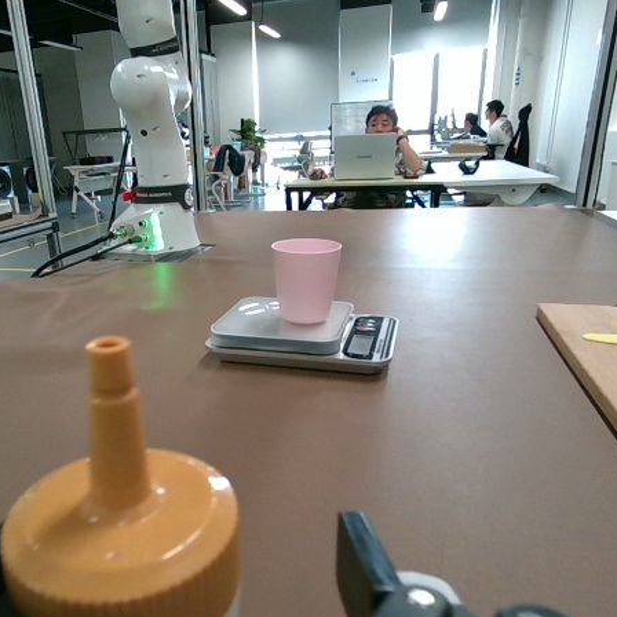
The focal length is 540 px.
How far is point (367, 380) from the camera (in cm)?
53.5
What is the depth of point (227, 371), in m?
0.574
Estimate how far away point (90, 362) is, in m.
0.114
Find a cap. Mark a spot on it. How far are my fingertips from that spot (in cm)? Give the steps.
Where the fingertips would meet: at (195, 524), depth ≈ 16.4 cm
Cap: at (120, 550), depth ≈ 10.9 cm
Forward = object depth - fingertip depth = 10.9 - 16.4 = -5.5 cm
Right of the fingertips ≈ -1.2 cm
Down from the fingertips ≈ -1.5 cm
Total distance = √(forward² + right² + down²) = √((-5.5)² + (-1.2)² + (-1.5)²) = 5.8 cm
